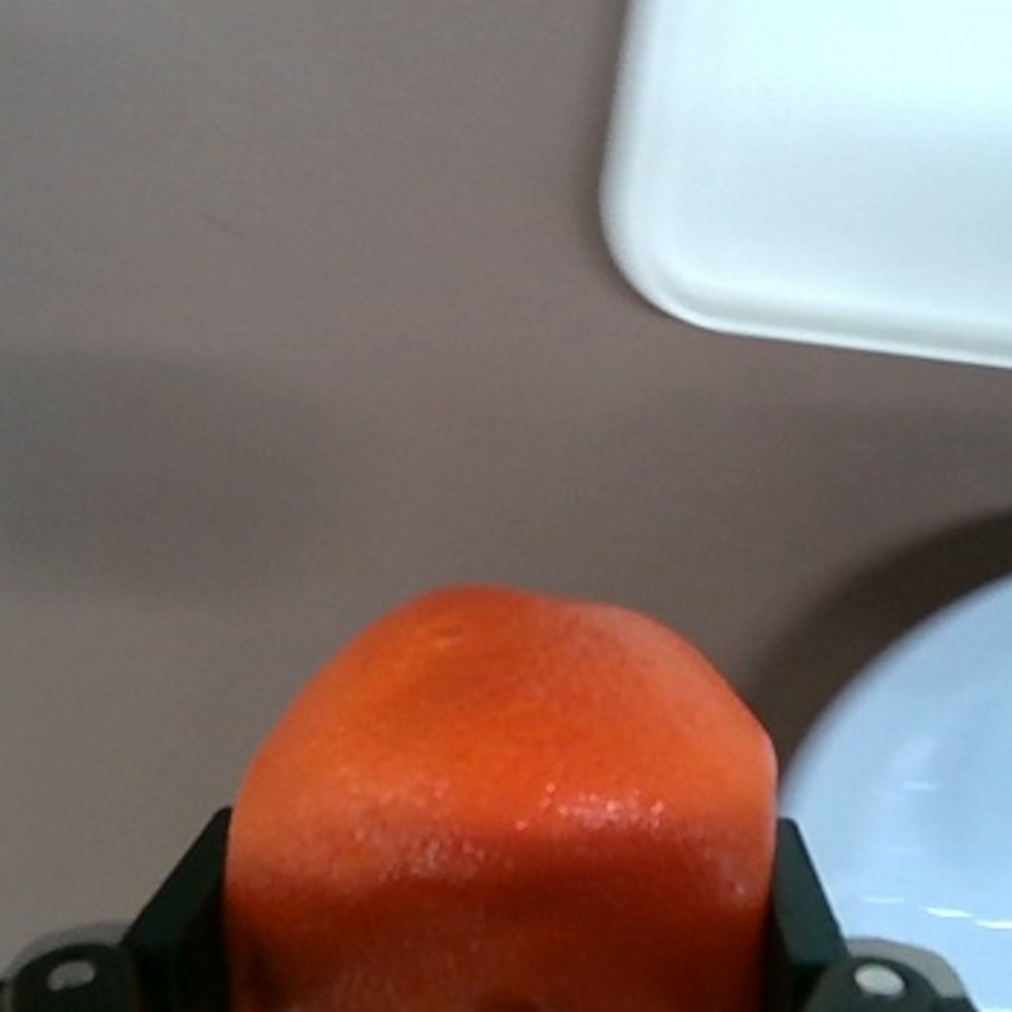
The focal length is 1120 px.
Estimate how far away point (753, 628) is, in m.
0.353
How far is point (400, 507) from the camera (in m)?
0.331
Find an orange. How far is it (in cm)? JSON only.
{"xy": [498, 857], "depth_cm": 12.2}
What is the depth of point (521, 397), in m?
0.320
